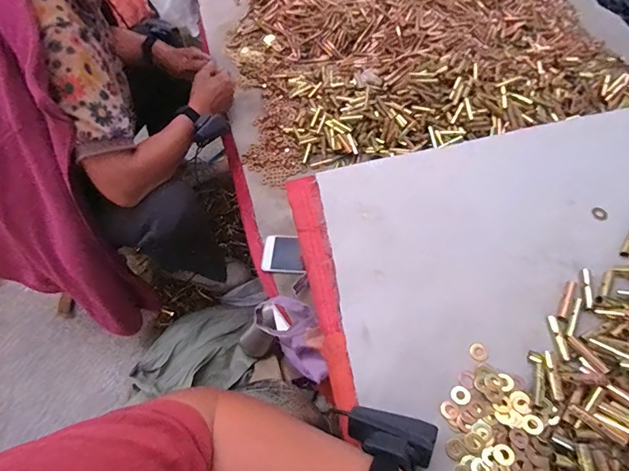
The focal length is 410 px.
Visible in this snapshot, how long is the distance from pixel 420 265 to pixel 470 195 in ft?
0.379

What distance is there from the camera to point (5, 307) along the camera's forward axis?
114.2 centimetres

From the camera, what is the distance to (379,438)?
31.4cm

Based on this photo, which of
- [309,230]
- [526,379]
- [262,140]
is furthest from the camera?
[262,140]

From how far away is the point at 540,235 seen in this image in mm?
455

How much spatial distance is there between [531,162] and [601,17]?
82.0cm

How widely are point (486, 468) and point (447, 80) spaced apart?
2.121 ft

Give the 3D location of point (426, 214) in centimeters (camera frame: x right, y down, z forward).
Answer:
(12.9, -2.3, 46.7)

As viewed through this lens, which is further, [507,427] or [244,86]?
[244,86]

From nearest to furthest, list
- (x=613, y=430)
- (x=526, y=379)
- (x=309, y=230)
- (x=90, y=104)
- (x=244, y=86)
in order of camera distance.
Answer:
1. (x=613, y=430)
2. (x=526, y=379)
3. (x=309, y=230)
4. (x=90, y=104)
5. (x=244, y=86)

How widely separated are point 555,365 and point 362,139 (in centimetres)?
53.6

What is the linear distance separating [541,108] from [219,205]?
0.825 metres

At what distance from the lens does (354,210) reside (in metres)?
0.463

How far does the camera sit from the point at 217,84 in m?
0.797

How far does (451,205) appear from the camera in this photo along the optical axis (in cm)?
47.6

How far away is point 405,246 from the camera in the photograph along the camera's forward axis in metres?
0.446

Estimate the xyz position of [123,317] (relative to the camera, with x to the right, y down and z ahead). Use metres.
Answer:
(-0.453, 0.196, 0.947)

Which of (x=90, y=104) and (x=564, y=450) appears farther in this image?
(x=90, y=104)

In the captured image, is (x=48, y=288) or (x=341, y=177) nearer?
(x=341, y=177)

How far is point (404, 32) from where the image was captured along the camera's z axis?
0.838 m

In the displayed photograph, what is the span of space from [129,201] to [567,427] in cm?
66.4

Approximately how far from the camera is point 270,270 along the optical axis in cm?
67.3

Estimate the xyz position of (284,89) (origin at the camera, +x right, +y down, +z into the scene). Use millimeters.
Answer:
(-65, -316, 896)
